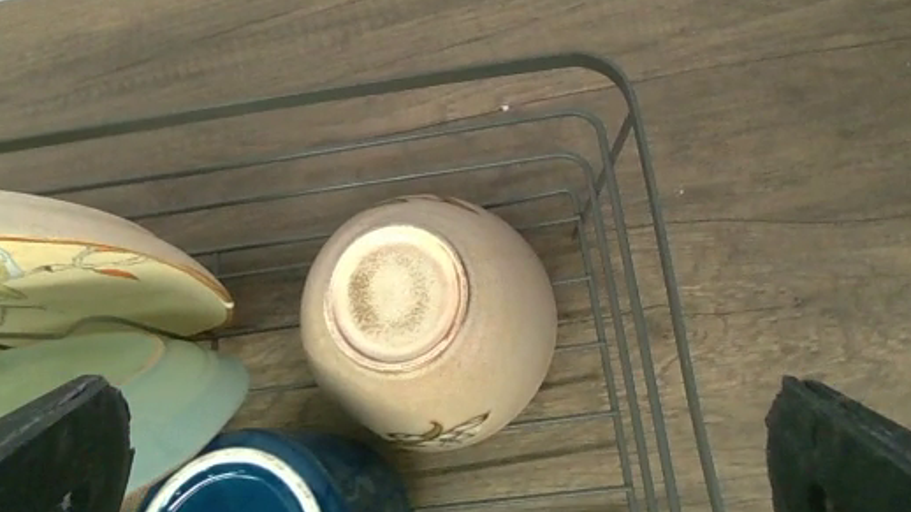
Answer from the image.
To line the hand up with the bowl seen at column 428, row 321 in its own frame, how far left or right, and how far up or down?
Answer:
left 0.7 cm / down 9.2 cm
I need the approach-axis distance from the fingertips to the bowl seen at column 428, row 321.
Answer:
14.5 cm
